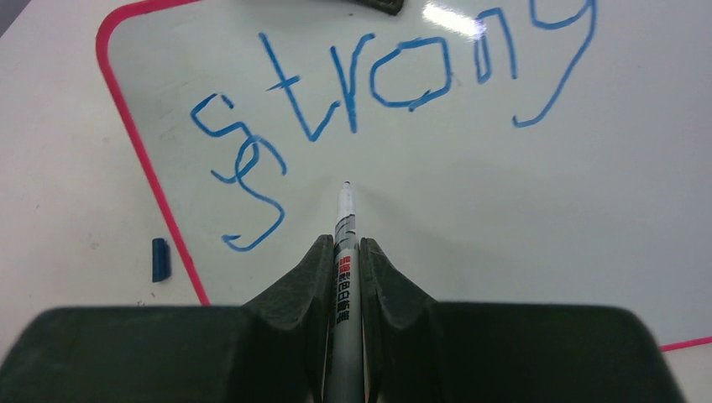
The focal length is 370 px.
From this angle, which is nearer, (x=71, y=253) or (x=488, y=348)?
(x=488, y=348)

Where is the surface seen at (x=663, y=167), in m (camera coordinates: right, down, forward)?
(0.191, -0.021, 0.222)

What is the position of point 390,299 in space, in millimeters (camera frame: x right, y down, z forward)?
(8, 22, 81)

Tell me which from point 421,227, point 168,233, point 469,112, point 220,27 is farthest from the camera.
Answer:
point 168,233

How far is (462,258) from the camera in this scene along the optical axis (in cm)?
23.4

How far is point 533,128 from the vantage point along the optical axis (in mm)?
206

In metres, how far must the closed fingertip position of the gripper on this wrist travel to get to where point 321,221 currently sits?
0.073

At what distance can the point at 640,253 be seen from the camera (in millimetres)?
243

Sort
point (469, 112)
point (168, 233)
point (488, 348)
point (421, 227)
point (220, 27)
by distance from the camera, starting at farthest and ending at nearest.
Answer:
1. point (168, 233)
2. point (421, 227)
3. point (469, 112)
4. point (220, 27)
5. point (488, 348)

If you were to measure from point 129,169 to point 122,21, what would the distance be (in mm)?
253

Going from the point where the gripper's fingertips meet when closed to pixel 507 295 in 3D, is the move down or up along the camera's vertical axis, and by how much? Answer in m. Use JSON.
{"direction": "down", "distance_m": 0.046}

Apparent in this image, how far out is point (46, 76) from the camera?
44.2 cm

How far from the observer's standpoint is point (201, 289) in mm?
235

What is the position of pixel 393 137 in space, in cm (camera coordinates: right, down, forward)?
(2.2, -3.5, 20.4)

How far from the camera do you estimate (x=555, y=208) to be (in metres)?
0.225

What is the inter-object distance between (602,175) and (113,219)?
1.409ft

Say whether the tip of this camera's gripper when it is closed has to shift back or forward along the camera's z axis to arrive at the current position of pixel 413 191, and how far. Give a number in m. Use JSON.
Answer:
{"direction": "forward", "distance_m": 0.066}

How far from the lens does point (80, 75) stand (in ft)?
1.439

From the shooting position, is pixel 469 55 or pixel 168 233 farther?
pixel 168 233

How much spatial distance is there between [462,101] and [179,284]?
0.301 meters

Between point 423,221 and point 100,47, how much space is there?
197 millimetres

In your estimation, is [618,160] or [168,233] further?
[168,233]

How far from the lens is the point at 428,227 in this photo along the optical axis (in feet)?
0.736

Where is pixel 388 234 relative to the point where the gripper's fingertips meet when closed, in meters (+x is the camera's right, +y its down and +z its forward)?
(0.025, 0.003, 0.076)

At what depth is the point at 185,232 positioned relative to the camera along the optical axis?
22.0 cm

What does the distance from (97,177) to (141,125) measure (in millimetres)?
255

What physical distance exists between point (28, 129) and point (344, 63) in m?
0.441
